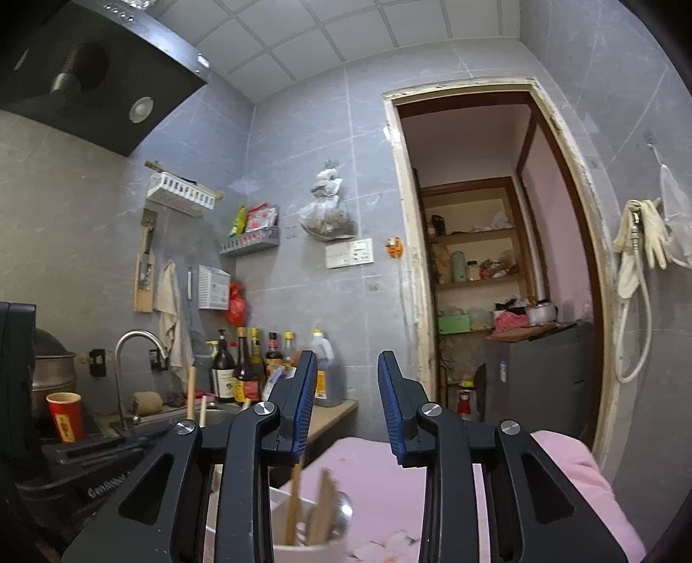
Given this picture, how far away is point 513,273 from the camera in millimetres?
1821

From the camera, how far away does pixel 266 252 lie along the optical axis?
3.536 feet

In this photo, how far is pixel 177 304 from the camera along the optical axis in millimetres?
772

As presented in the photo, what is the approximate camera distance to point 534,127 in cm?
107.3

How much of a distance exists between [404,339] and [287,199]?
2.411 ft

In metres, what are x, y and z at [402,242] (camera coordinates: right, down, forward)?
(0.199, -0.154, 0.866)

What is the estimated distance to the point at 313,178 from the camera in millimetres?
1029

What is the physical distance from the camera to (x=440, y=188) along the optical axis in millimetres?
2021

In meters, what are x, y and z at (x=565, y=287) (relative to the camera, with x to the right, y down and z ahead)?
(1.363, -0.010, 1.213)

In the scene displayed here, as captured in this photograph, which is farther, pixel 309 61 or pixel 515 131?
pixel 515 131

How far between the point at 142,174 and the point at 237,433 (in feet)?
3.327

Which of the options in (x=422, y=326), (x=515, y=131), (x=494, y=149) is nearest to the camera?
(x=422, y=326)

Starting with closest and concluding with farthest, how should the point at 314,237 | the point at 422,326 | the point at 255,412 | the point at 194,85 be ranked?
the point at 255,412, the point at 194,85, the point at 422,326, the point at 314,237

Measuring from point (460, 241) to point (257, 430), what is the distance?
2262 mm

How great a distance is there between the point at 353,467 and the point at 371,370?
0.470m

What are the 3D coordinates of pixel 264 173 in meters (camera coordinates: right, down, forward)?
(-0.374, -0.553, 1.147)

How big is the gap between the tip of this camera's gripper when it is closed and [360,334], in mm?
763

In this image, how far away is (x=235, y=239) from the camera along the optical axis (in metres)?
1.010

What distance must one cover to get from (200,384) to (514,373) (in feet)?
4.214

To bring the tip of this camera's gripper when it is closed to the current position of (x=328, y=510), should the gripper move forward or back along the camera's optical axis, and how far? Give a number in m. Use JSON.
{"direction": "back", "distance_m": 0.029}

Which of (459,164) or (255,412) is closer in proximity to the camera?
(255,412)

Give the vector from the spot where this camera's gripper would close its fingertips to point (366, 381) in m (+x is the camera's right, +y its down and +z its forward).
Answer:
(0.077, 0.273, 0.723)

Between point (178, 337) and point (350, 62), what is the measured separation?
1532mm

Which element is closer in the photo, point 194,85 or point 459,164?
point 194,85

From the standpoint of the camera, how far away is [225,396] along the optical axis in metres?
0.810

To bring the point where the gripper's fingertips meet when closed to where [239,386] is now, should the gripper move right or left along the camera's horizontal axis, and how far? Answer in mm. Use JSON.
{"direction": "left", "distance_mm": 340}

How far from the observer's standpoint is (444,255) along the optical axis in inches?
81.61
